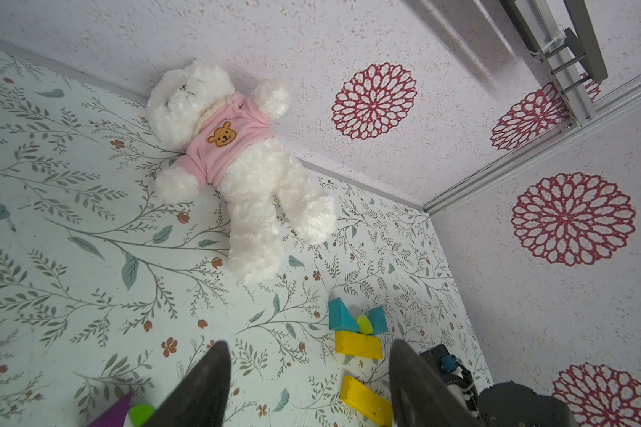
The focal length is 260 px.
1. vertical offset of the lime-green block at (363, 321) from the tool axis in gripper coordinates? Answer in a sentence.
The gripper should go 25.2 centimeters down.
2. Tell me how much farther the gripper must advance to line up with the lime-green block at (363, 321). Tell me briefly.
Looks like 22.8 centimeters.
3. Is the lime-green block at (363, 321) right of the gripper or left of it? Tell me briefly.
Easy: right.
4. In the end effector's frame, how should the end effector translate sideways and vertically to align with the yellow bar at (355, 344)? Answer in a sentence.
Move the gripper 6.4 centimeters right and 26.6 centimeters down.
